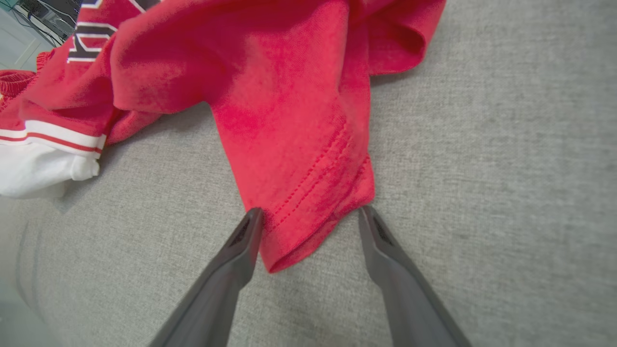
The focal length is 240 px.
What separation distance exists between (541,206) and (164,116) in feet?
0.672

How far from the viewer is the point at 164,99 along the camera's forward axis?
4.81 inches

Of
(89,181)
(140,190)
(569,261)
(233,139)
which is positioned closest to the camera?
(569,261)

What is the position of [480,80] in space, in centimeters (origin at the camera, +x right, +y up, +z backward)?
(6.8, 3.6, -9.2)

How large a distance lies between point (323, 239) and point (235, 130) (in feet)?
0.225

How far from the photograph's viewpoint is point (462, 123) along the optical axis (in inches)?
3.53

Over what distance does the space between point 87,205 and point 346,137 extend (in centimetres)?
19.5

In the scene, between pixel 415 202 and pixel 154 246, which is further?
pixel 154 246

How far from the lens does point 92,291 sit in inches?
5.34

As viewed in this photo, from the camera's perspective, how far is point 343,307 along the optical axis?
8.4 cm

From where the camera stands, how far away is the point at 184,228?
0.121m

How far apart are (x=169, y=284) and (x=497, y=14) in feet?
0.646

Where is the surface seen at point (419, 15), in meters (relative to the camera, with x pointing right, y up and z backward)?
(0.043, 0.061, -0.090)

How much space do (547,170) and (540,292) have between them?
3.7cm

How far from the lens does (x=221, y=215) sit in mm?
114

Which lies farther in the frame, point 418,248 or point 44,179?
point 44,179

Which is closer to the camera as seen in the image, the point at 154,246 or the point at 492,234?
the point at 492,234

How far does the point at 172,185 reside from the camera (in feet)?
0.446

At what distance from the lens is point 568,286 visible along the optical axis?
2.39 inches

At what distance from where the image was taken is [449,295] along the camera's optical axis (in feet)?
0.240

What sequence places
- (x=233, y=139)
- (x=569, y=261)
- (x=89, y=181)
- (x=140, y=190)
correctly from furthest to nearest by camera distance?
(x=89, y=181), (x=140, y=190), (x=233, y=139), (x=569, y=261)

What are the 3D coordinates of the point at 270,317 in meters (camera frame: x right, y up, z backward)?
(-0.014, -0.056, -0.092)

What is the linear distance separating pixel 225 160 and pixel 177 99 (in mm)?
41
